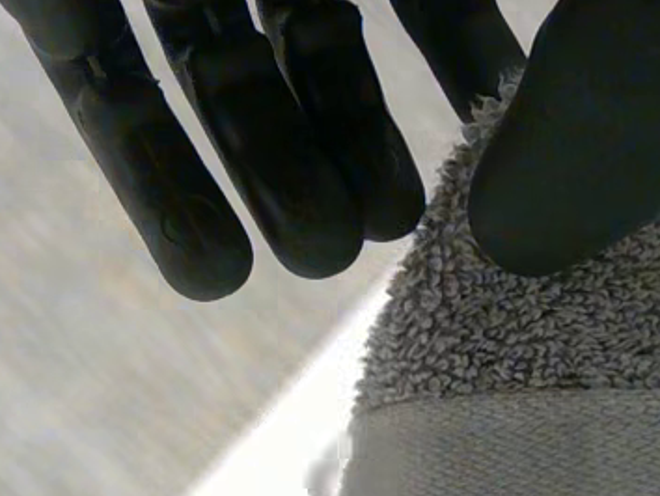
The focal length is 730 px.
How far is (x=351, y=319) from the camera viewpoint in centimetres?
61.4

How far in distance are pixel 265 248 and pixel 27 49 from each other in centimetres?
22.3

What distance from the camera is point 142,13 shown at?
564 millimetres

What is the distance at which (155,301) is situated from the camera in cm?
57.8

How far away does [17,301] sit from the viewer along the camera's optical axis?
556 millimetres

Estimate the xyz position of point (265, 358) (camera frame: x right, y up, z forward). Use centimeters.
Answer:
(-5.1, -9.1, 60.0)

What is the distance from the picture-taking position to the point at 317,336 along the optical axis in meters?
0.609

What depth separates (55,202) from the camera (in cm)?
56.0

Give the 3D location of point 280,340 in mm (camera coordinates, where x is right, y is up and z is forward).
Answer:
(-39, -76, 602)

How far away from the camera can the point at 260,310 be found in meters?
0.597

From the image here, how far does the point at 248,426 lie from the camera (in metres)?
0.597

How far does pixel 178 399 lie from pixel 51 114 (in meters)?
0.233

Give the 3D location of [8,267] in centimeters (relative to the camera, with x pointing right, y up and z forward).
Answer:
(-23.2, -1.5, 55.4)

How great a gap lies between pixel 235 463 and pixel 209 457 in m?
0.039

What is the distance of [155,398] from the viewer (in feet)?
1.904
